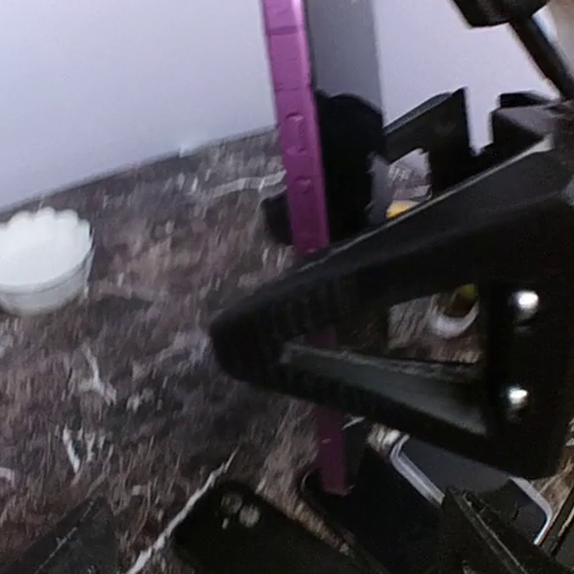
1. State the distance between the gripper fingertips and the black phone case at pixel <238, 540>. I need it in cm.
~24.7 centimeters.
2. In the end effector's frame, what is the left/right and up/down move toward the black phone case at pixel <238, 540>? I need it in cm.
Left: 2.4 centimeters and down: 20.7 centimeters.
